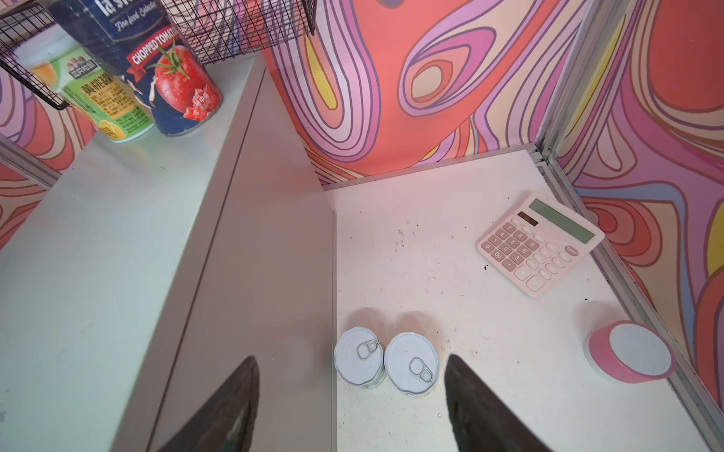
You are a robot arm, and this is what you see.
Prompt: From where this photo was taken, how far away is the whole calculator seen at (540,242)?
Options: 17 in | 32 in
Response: 17 in

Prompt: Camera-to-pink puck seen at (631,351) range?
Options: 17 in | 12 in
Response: 12 in

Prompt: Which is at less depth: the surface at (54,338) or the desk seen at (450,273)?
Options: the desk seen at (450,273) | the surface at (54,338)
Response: the surface at (54,338)

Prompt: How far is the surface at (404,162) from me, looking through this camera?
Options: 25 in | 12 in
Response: 25 in

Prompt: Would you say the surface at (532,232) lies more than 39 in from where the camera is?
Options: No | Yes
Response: No

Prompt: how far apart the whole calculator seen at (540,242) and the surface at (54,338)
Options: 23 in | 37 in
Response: 23 in

